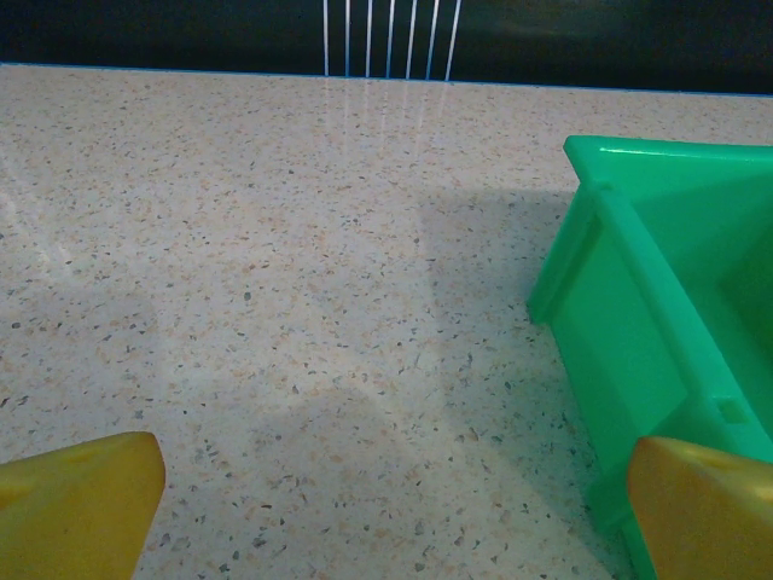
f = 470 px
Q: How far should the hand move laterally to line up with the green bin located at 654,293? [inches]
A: right by 3.0in
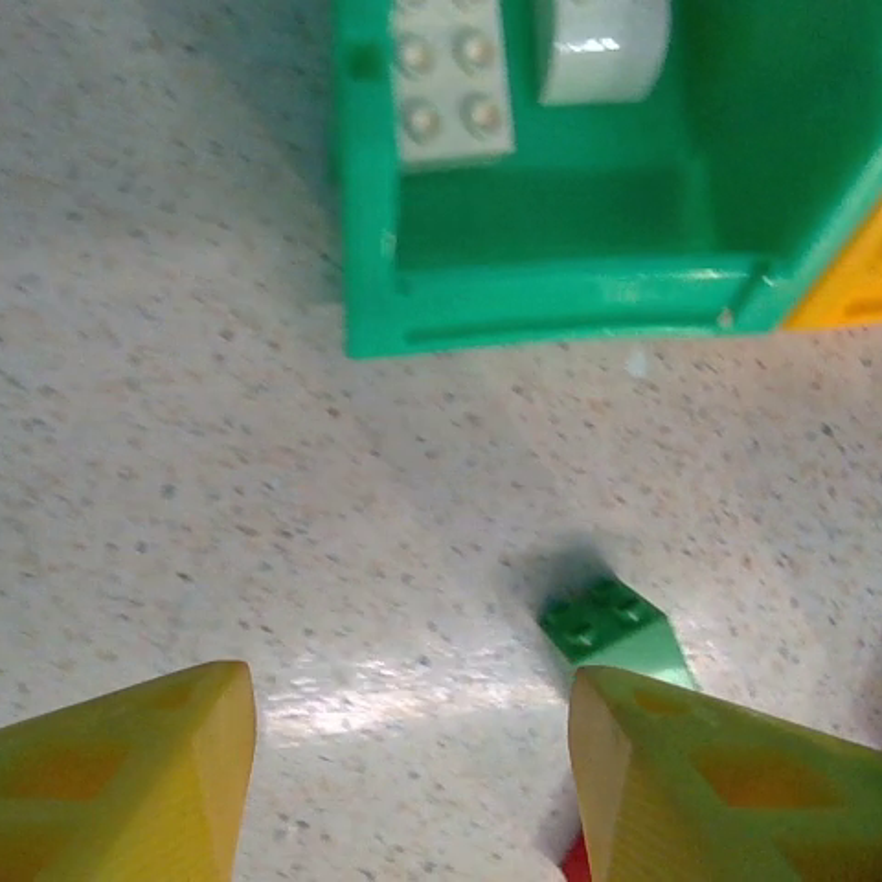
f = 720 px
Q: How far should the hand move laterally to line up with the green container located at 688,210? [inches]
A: right by 3.2in
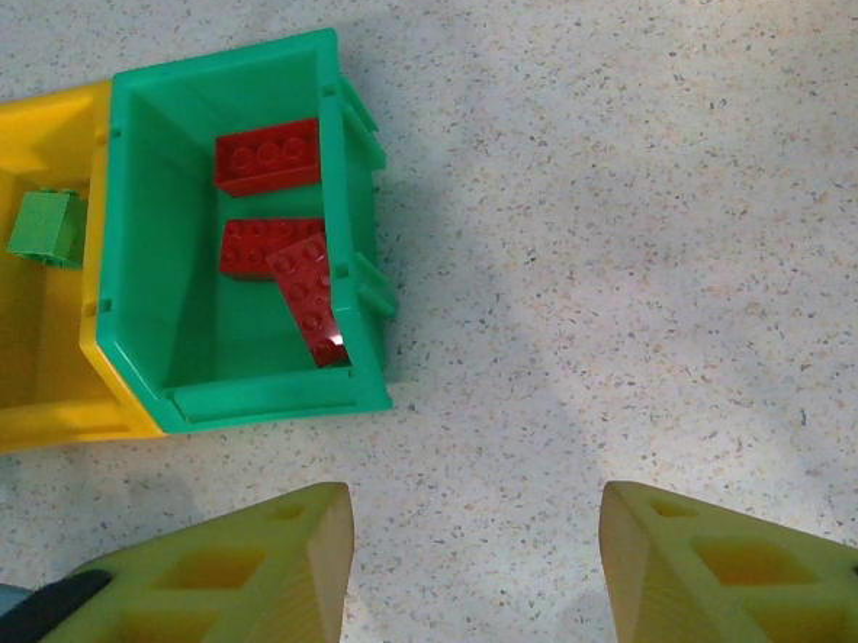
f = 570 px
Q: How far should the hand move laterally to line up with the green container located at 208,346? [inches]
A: left by 5.8in
